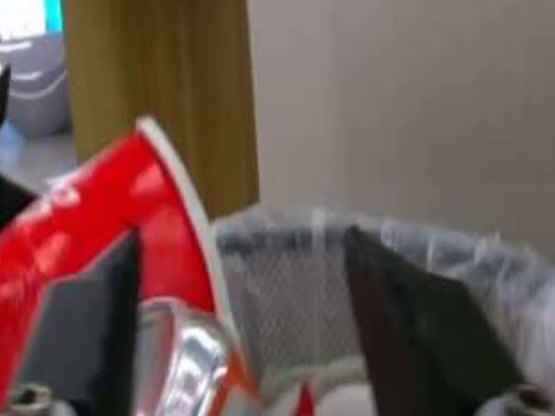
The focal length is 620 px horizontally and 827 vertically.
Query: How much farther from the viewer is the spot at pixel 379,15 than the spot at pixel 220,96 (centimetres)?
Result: 20.7 cm
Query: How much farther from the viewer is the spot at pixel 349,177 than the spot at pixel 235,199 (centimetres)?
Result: 27.5 cm
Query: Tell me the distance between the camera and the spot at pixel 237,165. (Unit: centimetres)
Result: 111.7 cm
